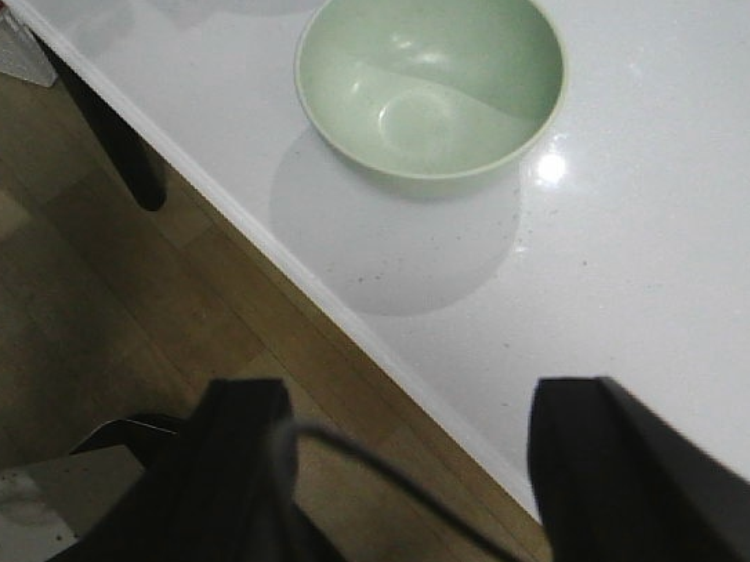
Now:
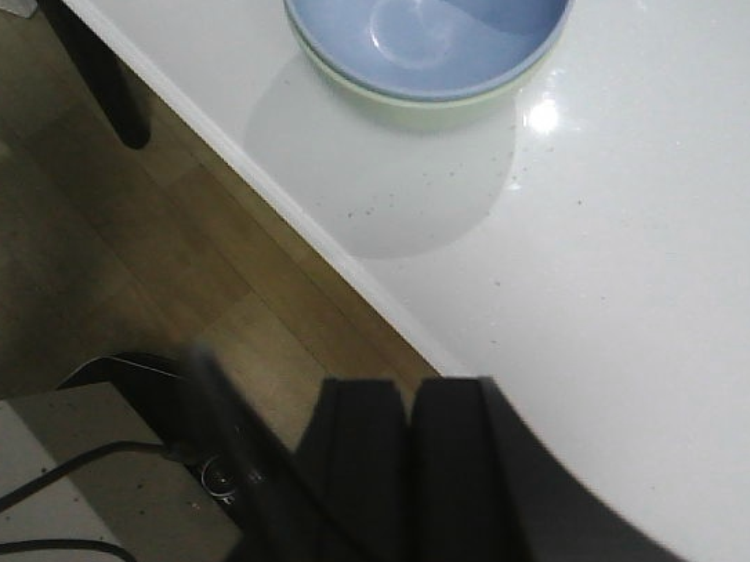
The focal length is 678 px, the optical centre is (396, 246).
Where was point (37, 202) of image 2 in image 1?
[55, 265]
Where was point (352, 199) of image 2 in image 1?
[363, 264]
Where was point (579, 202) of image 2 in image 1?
[584, 263]
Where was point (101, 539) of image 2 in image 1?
out of view
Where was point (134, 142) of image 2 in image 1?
[150, 205]
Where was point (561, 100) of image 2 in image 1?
[563, 163]
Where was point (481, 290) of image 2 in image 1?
[490, 352]
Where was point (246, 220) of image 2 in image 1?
[259, 278]
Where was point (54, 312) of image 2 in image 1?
[70, 374]
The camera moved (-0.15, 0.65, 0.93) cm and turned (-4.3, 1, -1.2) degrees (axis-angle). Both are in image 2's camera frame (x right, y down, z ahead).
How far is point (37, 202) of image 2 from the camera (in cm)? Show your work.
Same point in image 1: (55, 265)
Lens distortion: small
Without the rotation = (55, 265) rotated by (4.3, -1, 1.2) degrees = (40, 207)
Parallax in y = 207 − 202 = 5 px, too small to triangulate
Depth ≈ 120.1 cm
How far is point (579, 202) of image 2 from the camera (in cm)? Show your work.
Same point in image 1: (584, 263)
Lens distortion: small
Without the rotation = (584, 263) rotated by (4.3, -1, 1.2) degrees = (572, 216)
Parallax in y = 216 − 202 = 14 px
Pixels from centre = 216 − 246 = -30 px
Depth = (focal length × move down − pixels from centre × move ahead) / parallax = (678 × 0.65 − (-30) × 0.93) / 14 = (440.7 − (-27.9)) / 14 = 468.6 / 14 = 33.5 cm
